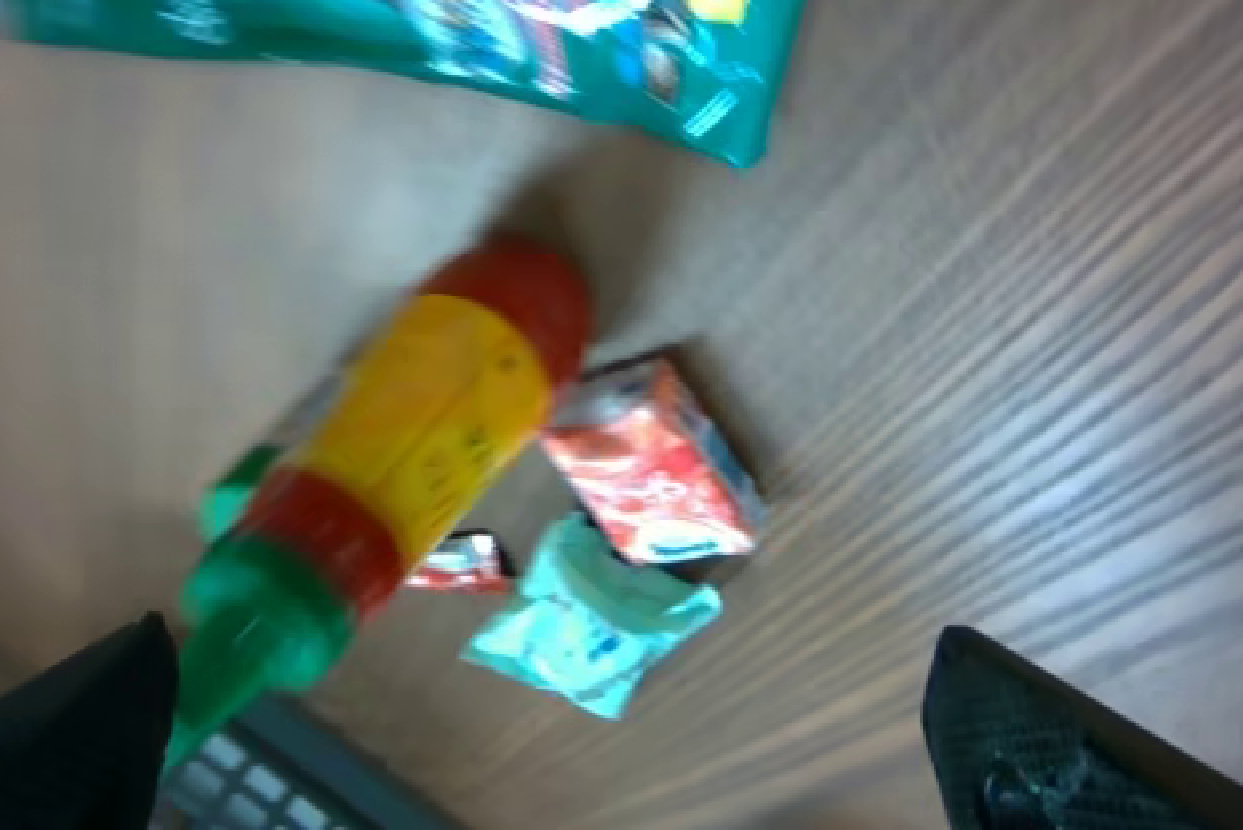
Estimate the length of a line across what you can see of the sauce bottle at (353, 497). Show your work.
Actual size ~ 4.3 cm
Opposite edges: (296, 447), (422, 559)
Size in the image = sqrt((422 - 296)**2 + (559 - 447)**2) = 169 px
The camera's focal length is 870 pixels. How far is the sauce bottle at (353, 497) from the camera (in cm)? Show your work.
Distance from the camera = focal length * actual size / size in the image = 870 * 4.3 / 169 = 22.1 cm
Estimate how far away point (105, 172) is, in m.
0.37
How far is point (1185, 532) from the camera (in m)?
0.26
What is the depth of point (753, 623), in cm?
36.0
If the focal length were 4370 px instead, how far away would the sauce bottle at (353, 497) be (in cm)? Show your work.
Distance from the camera = focal length * actual size / size in the image = 4370 * 4.3 / 169 = 111.2 cm
